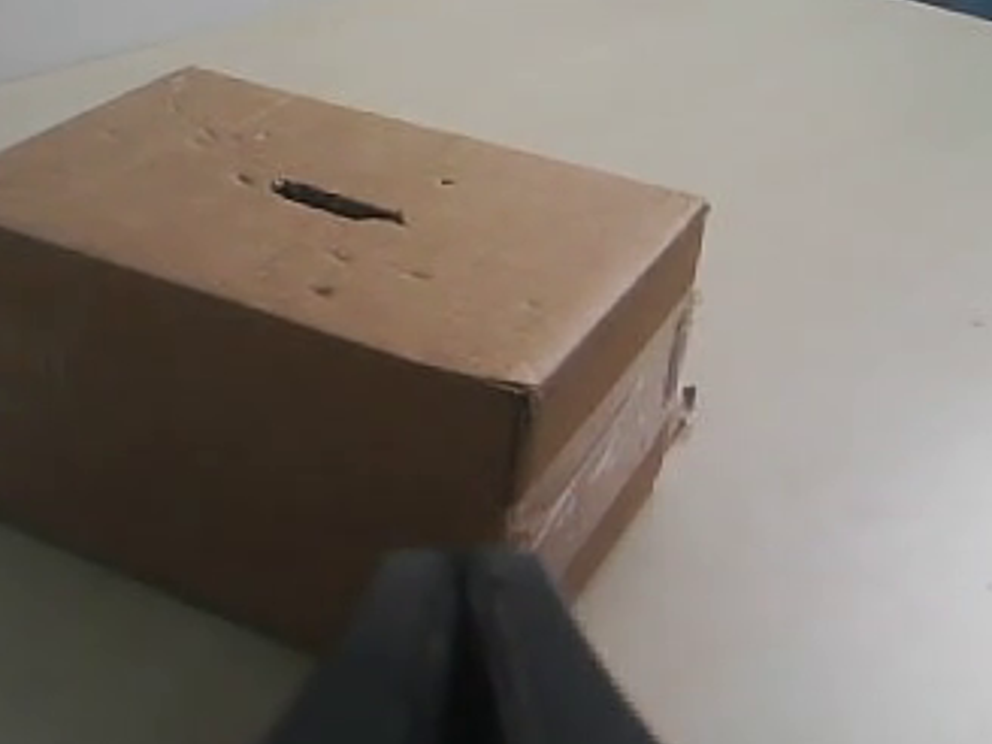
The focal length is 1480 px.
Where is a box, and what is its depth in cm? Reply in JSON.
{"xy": [255, 343], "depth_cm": 37.3}
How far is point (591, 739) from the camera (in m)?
0.086
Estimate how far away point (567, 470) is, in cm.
38.6
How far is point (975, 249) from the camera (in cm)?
65.9
